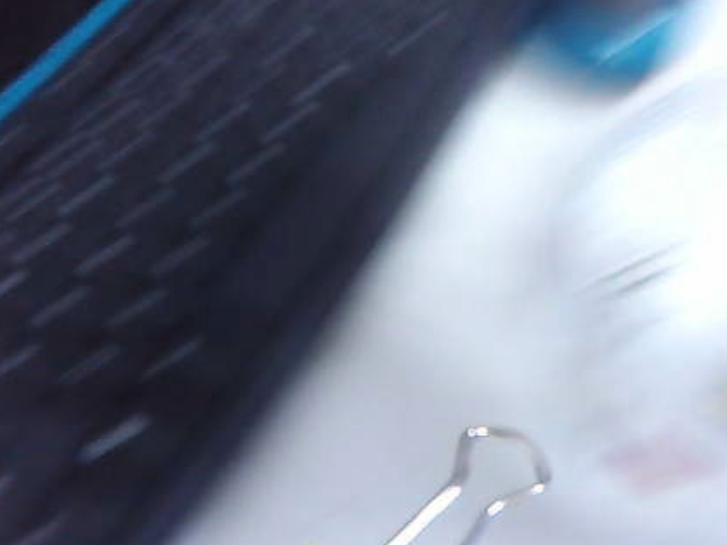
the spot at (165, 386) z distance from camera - 0.218 metres.
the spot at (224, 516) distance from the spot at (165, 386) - 0.039 metres.
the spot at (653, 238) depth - 0.247 metres.
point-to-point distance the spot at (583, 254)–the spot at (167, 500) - 0.143 metres.
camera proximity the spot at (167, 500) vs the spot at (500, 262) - The spot at (167, 500).
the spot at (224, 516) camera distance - 0.218 metres.
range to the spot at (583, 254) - 0.248 metres.
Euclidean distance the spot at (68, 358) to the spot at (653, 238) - 0.178 metres.
